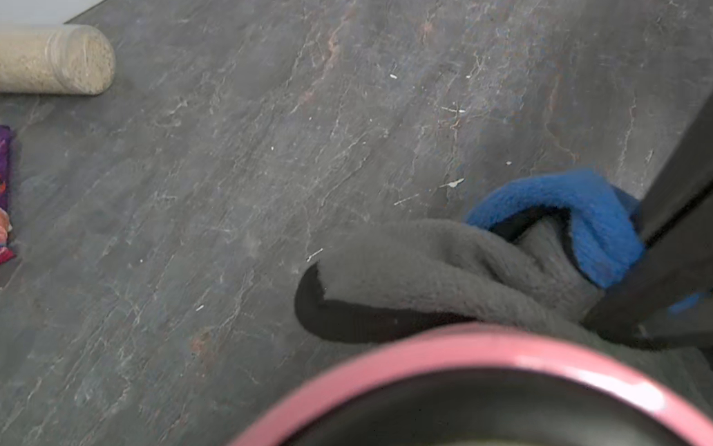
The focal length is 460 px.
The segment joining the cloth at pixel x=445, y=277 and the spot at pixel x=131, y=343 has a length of 34.8 cm.
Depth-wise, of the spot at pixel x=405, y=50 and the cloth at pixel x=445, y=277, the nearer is the cloth at pixel x=445, y=277.
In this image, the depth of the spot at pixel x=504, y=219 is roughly 14.2 cm.
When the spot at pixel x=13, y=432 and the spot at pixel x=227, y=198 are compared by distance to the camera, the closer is the spot at pixel x=13, y=432.
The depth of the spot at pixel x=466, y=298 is 12.1 cm.
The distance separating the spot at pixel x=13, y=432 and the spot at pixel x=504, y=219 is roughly 39.4 cm.
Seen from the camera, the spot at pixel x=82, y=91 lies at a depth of 54.4 cm.
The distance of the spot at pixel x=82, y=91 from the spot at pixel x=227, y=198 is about 20.6 cm.
